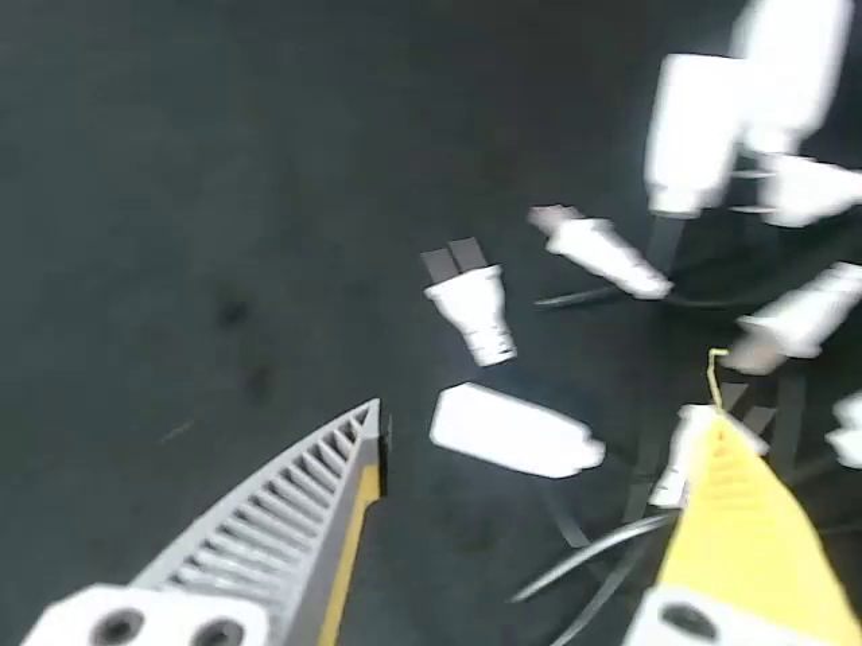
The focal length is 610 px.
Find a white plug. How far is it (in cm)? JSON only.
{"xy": [590, 242], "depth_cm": 25.3}
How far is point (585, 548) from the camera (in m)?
0.236
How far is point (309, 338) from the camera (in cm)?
27.8
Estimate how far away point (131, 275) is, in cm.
30.8
